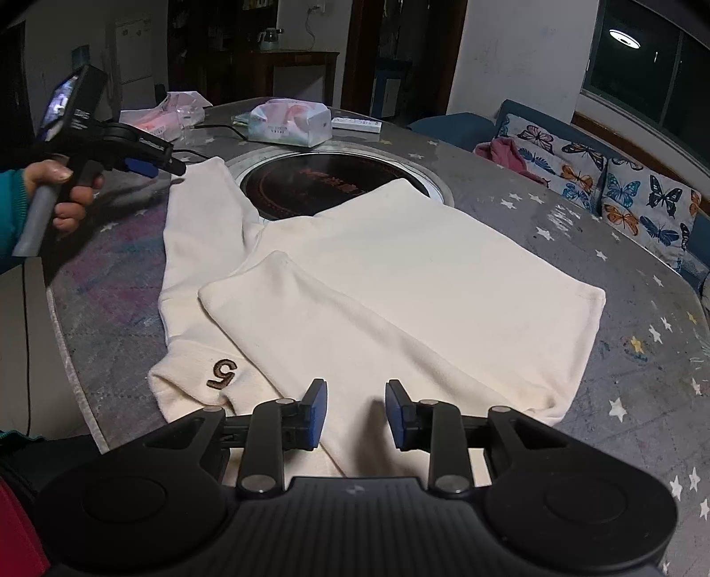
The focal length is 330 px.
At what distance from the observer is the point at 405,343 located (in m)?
0.211

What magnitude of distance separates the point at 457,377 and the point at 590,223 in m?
0.451

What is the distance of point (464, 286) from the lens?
0.265 meters

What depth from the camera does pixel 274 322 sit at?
20.8cm

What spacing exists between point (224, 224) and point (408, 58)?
391.8 centimetres

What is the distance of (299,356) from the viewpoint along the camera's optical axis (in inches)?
7.59

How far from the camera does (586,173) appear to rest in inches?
50.45

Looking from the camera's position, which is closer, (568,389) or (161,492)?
(161,492)

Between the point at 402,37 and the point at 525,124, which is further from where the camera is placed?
the point at 402,37

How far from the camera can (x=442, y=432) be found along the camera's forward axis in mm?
79

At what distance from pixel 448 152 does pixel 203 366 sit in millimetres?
561

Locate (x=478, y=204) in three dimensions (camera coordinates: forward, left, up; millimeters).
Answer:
(399, -162, 136)

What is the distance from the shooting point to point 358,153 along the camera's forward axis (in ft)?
1.584

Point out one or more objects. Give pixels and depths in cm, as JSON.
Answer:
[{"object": "grey star-patterned table", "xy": [577, 213], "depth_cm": 45.4}, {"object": "round black hotplate", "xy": [333, 187], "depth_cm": 38.9}]

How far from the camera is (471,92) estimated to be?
5.310 ft

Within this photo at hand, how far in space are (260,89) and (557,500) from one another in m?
2.264

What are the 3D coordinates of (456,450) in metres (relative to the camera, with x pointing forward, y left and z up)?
(0.070, -0.024, -0.033)

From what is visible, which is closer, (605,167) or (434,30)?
(605,167)
